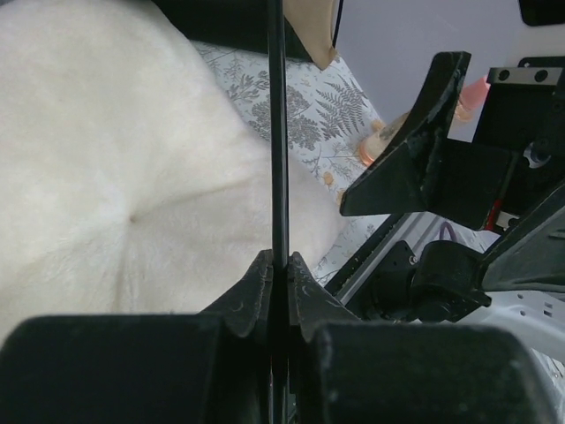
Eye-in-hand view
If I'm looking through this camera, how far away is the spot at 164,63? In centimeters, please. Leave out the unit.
29

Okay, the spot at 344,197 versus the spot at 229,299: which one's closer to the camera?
spot at 229,299

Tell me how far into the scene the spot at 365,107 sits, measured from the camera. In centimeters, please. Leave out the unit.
61

